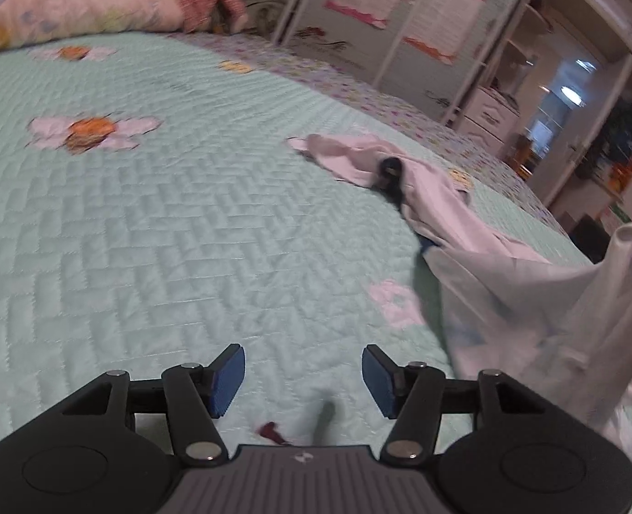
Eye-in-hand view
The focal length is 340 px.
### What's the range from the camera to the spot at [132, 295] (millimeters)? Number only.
174

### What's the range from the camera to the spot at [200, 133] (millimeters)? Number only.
366

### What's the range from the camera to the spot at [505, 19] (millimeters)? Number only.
1656

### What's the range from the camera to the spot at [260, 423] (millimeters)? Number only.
151

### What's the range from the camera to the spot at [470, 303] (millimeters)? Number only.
259

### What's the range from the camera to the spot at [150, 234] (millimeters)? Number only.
216

